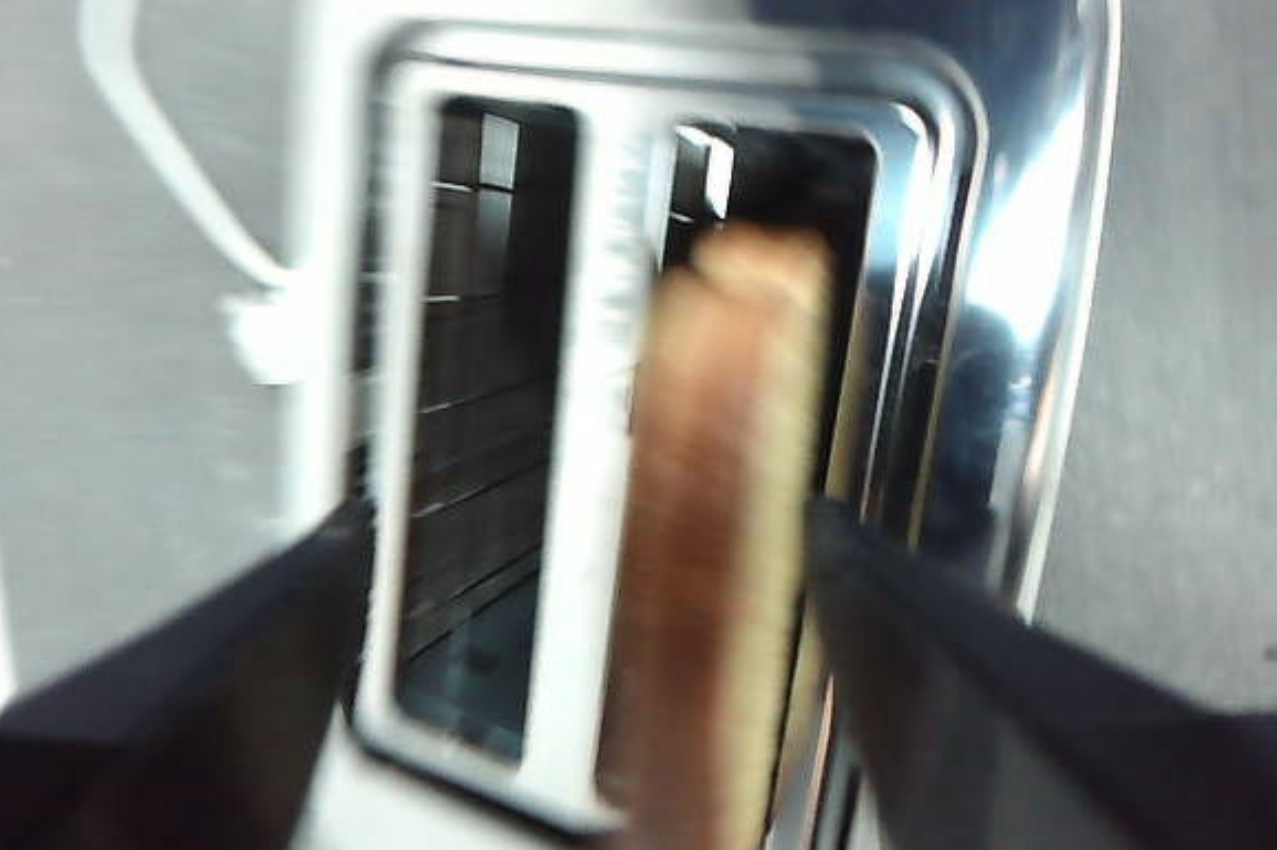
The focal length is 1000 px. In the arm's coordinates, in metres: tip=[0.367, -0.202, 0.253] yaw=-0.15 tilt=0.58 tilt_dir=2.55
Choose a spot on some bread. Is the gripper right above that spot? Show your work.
Bread: pixel (723, 502)
Spot straight below the gripper: (748, 439)
Offset right in the picture ≈ -0.004 m
Offset up in the picture ≈ -0.012 m
Picture right, in the arm's axes = (cos(yaw), sin(yaw)) = (cos(-0.15), sin(-0.15)) = (0.989, -0.149)
Picture up, in the arm's axes = (-sin(yaw), cos(yaw)) = (0.149, 0.989)
Move = offset right · picture right + offset up · picture up = -0.004 · (0.989, -0.149) + (-0.012) · (0.149, 0.989) = (-0.006, -0.011) m
Target = tip + move = (0.367, -0.202) + (-0.006, -0.011) = (0.361, -0.213) m
Distance to move = √((-0.006)² + (-0.011)²) = 0.013 m
Lined up (within 0.02 m)? 0.013 < 0.02, so yes
